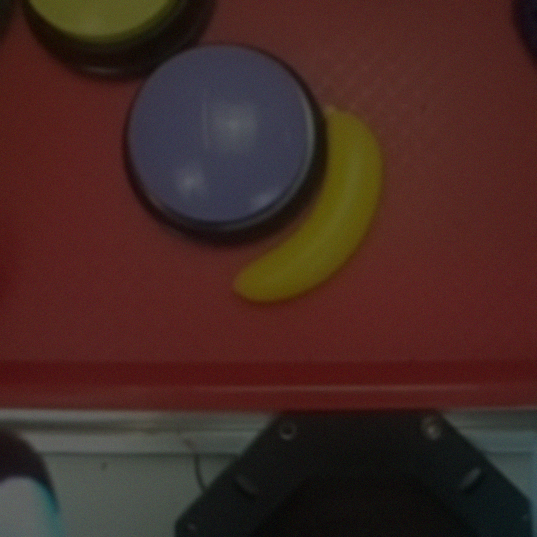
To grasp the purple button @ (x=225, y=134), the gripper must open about 8.1 cm.
